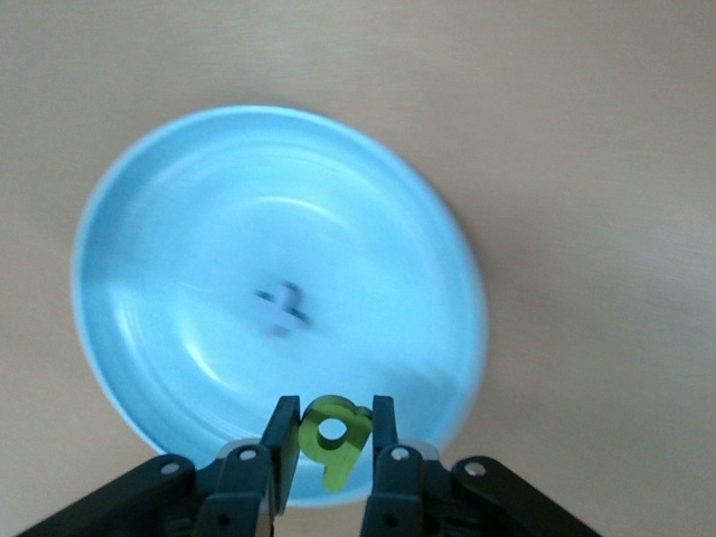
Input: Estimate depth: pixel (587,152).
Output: 0.186 m.
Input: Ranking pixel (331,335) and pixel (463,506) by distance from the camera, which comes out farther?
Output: Pixel (331,335).
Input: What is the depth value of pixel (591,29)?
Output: 0.174 m.
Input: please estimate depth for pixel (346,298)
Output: 0.216 m.
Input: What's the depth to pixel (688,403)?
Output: 0.207 m.
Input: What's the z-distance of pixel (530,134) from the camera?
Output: 0.187 m.
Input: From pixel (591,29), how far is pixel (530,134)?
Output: 0.045 m.
